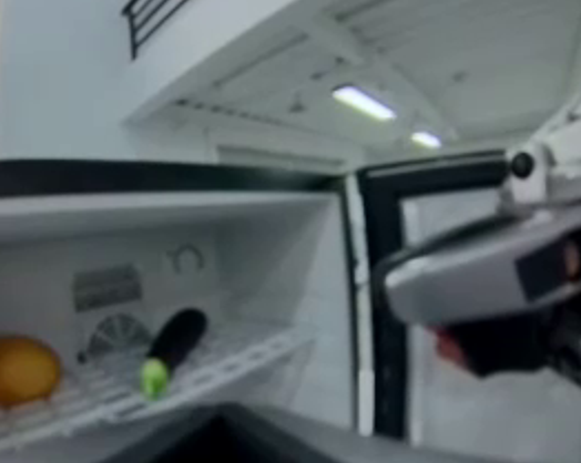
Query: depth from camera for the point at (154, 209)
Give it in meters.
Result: Approx. 0.205 meters
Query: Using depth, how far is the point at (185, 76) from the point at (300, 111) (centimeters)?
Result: Approx. 195.9 centimeters
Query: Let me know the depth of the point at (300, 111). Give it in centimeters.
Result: Approx. 411.1 centimeters
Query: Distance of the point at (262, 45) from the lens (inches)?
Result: Approx. 96.9 inches
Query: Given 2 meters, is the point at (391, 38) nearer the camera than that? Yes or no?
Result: No
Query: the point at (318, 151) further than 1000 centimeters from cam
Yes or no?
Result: No
